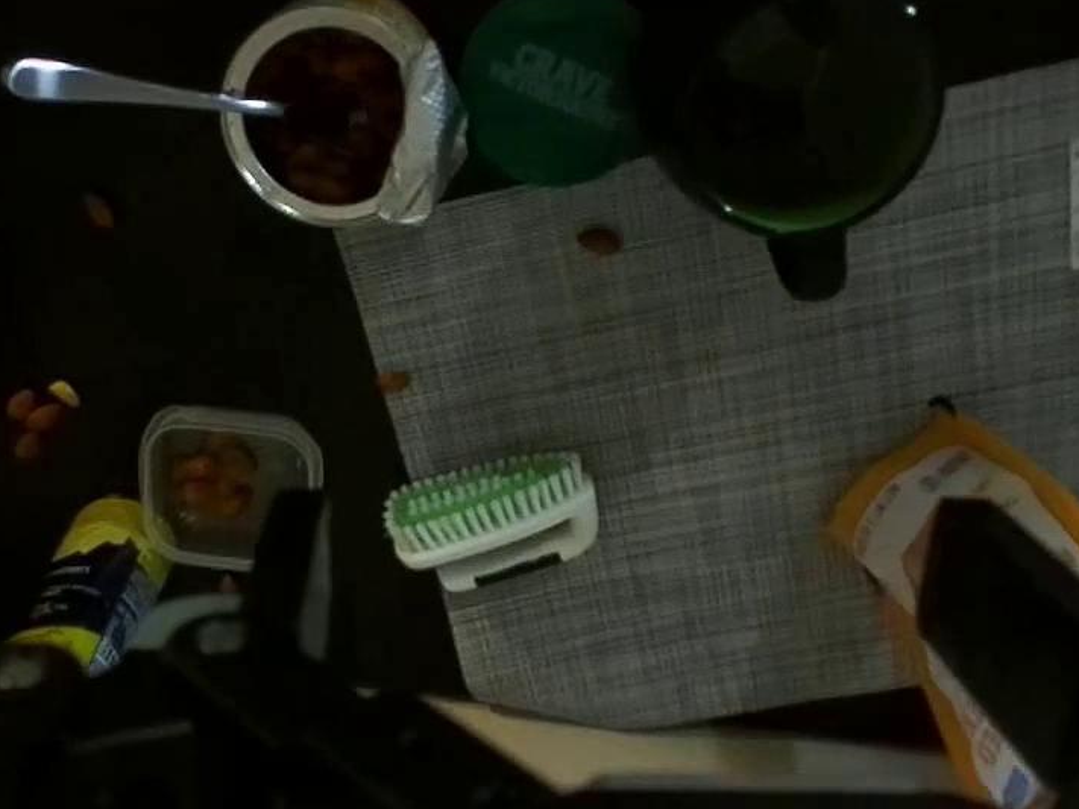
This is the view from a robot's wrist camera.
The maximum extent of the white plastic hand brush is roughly 102 mm.
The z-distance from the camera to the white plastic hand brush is 548 mm.
